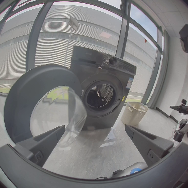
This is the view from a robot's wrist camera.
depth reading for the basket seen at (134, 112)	773mm
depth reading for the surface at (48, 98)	188mm
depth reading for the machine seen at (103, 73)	469mm
